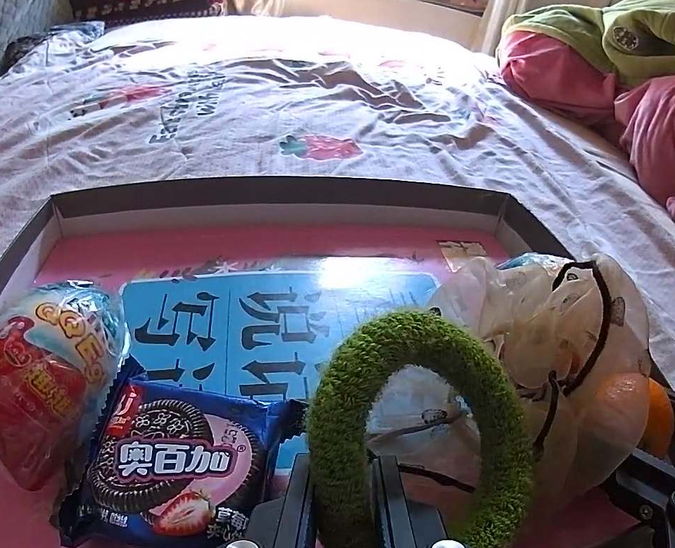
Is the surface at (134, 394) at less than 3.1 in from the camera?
No.
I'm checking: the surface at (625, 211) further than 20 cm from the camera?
Yes.
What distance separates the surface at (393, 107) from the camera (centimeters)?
51.7
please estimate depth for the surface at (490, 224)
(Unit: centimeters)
28.2
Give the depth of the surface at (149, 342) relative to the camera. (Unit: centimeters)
17.6
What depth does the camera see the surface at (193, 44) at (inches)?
28.0
